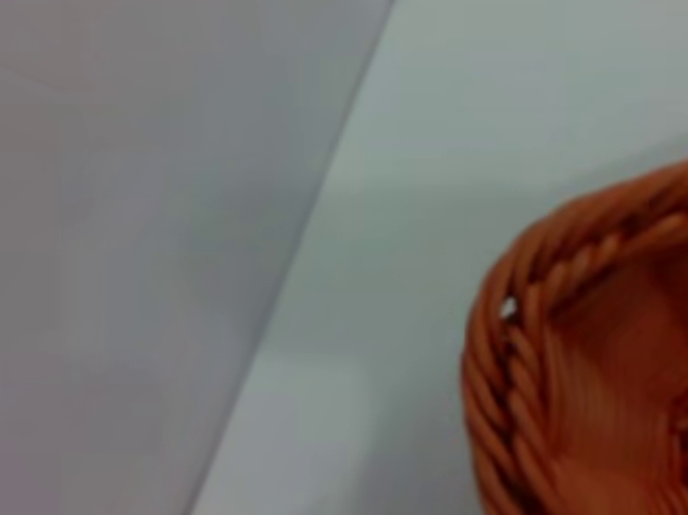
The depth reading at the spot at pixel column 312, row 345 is 315 mm.
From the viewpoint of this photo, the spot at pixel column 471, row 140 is 309 mm away.
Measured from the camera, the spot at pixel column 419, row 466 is 291 mm away.
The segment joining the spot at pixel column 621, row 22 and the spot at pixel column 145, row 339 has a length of 176 mm.
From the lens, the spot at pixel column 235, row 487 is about 315 mm away.
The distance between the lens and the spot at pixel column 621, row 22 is 301 mm.
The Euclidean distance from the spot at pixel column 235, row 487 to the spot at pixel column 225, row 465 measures 8 mm.
